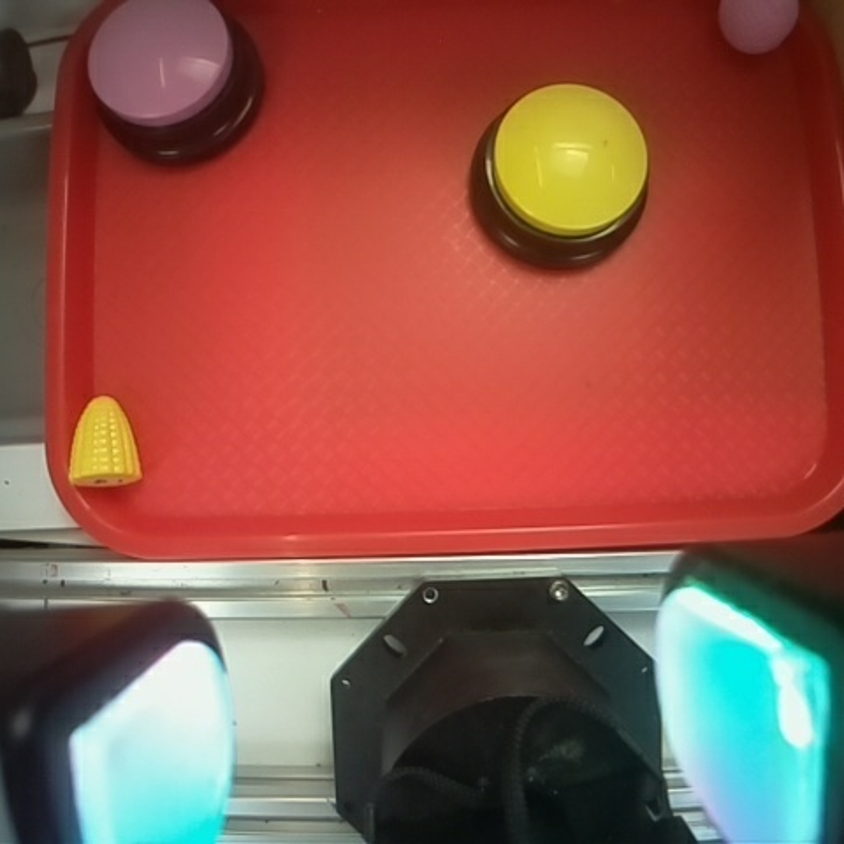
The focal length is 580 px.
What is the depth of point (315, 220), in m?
0.325
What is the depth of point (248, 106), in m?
0.319
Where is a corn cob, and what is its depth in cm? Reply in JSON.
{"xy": [106, 443], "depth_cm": 29.7}
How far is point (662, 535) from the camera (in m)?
0.305
